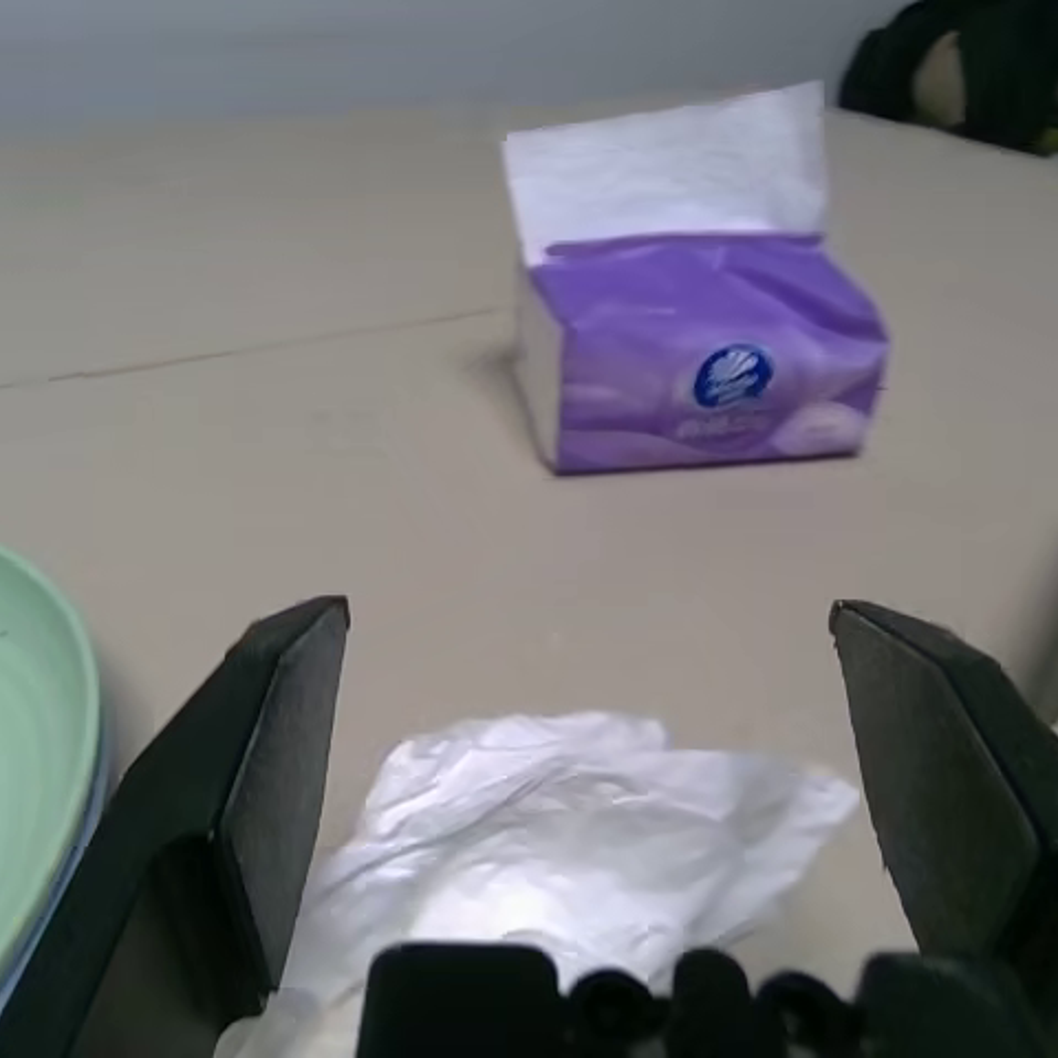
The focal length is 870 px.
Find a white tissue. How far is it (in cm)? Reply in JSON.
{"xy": [739, 164], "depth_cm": 31.4}
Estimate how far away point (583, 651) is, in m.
0.234
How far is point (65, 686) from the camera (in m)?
0.192
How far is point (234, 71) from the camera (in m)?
1.224
